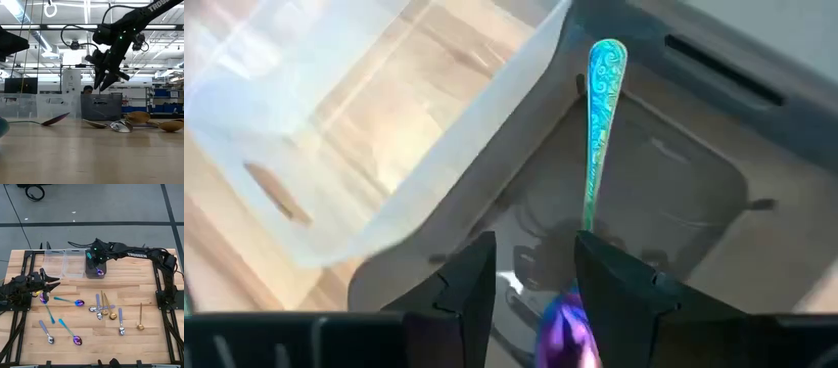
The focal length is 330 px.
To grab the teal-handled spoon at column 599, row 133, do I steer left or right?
right
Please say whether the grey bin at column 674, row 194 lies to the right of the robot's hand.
yes
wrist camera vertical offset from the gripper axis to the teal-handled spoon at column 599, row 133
up 0.7 in
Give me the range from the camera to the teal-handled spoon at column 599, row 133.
7.2 in
